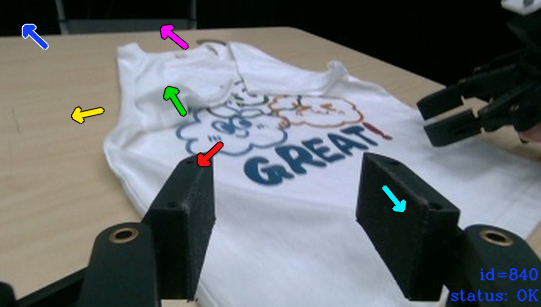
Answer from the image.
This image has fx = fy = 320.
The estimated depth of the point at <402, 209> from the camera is 8.0 centimetres.
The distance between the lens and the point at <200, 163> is 9.1 centimetres.
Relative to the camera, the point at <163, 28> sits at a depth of 201.3 centimetres.
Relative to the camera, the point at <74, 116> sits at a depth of 27.6 centimetres.
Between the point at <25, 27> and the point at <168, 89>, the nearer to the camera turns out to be the point at <168, 89>.
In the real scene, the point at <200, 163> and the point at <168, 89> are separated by 23.9 centimetres, point to point.
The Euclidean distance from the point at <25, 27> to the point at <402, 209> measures 244.3 centimetres.
